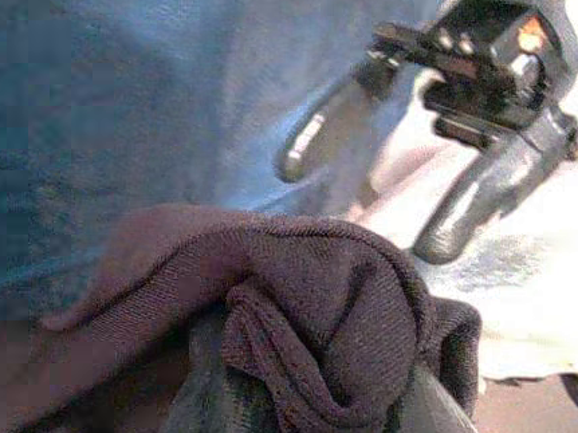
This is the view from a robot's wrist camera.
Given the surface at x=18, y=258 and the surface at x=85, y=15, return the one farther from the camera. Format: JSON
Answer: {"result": "surface at x=18, y=258"}
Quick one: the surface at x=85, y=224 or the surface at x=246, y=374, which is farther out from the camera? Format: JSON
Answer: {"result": "surface at x=85, y=224"}
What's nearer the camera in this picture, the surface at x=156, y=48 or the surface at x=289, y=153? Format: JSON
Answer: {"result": "surface at x=156, y=48"}
